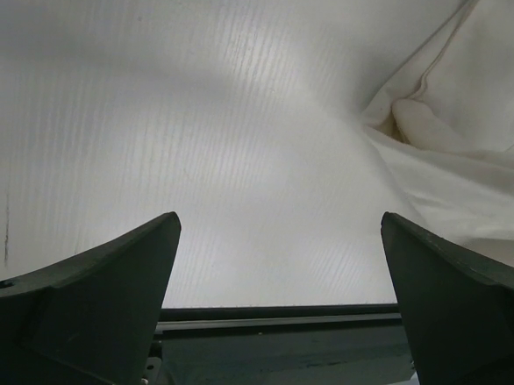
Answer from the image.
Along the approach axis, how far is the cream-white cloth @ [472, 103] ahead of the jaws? The approach depth from the fingertips to the cream-white cloth @ [472, 103] is about 0.167 m.
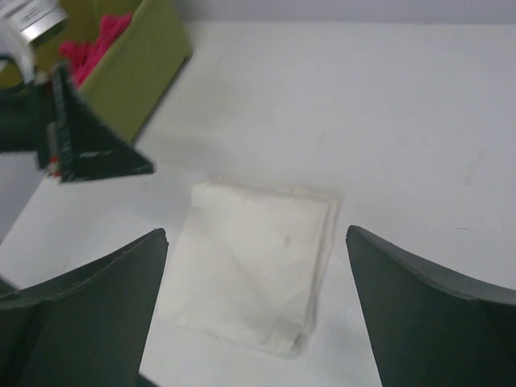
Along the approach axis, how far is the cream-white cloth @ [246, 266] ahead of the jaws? The approach depth from the fingertips to the cream-white cloth @ [246, 266] is about 0.130 m.
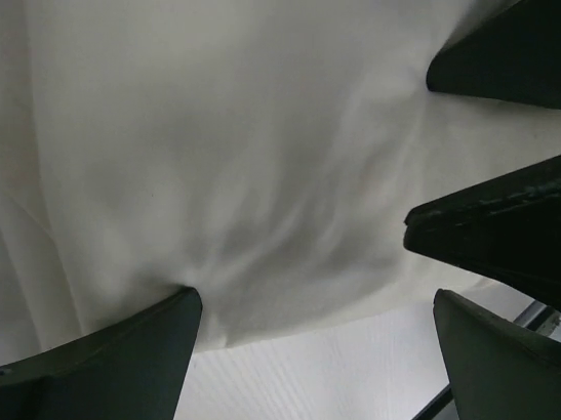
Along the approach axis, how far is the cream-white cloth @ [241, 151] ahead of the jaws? The approach depth from the fingertips to the cream-white cloth @ [241, 151] is about 0.023 m.
